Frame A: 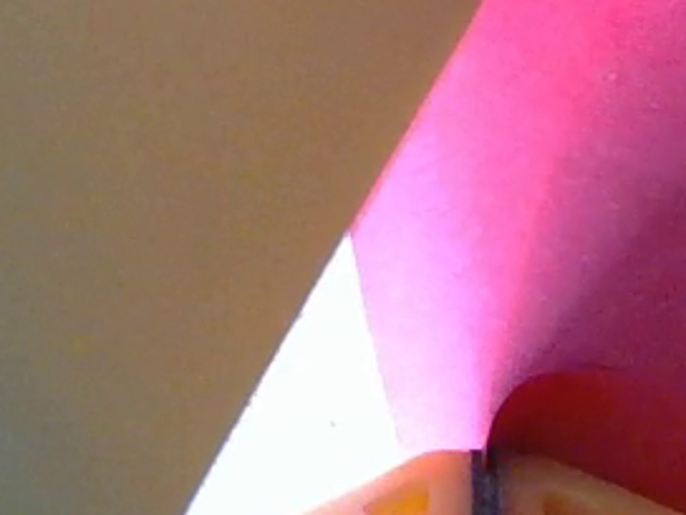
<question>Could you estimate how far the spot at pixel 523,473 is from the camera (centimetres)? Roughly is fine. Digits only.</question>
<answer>9</answer>
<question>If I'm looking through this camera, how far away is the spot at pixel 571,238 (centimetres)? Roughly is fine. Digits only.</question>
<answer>8</answer>
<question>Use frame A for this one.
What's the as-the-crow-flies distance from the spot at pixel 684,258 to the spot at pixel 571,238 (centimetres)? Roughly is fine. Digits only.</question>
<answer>1</answer>
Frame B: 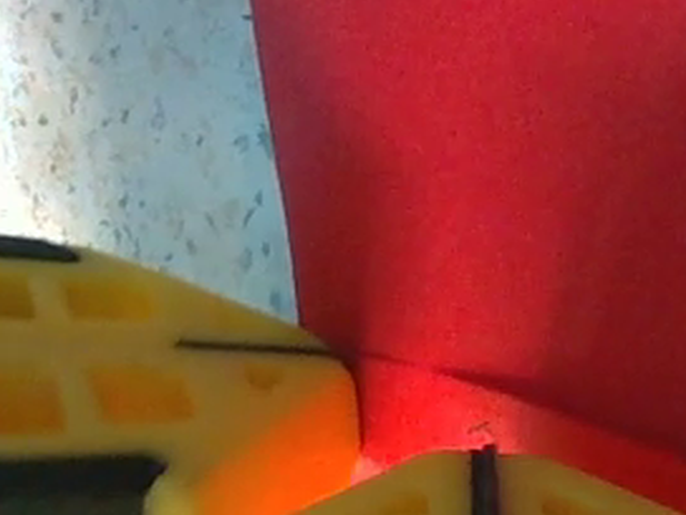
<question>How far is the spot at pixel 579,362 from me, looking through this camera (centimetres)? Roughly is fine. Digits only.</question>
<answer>10</answer>
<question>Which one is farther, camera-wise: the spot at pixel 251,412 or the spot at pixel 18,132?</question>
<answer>spot at pixel 18,132</answer>
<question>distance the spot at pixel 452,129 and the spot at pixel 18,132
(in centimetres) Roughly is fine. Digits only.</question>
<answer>11</answer>
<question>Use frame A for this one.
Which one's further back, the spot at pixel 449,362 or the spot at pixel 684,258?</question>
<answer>spot at pixel 449,362</answer>
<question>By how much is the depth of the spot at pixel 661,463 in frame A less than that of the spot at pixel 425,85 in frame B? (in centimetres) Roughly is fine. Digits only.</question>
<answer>3</answer>
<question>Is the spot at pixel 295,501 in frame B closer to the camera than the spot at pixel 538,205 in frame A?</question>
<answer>Nope.</answer>
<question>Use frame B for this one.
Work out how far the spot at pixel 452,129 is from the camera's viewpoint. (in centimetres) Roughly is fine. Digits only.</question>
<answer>10</answer>
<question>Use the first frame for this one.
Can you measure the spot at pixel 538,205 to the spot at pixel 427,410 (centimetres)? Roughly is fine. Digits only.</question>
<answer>3</answer>
